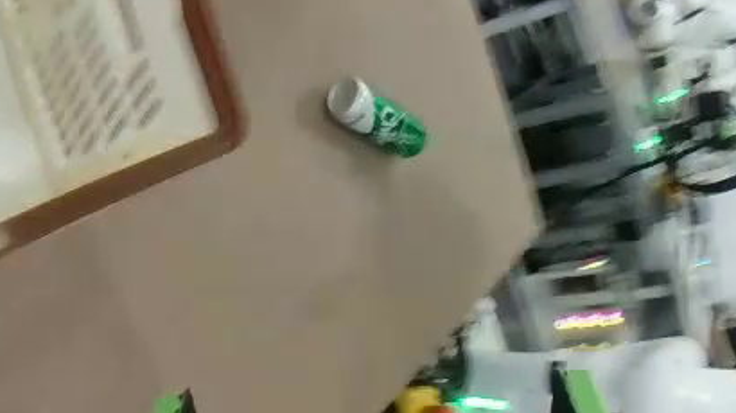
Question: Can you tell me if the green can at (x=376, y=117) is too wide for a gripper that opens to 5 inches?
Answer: No.

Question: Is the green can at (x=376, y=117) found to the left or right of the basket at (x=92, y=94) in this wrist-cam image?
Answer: Right.

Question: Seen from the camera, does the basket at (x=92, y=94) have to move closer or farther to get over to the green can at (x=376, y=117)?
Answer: Farther.

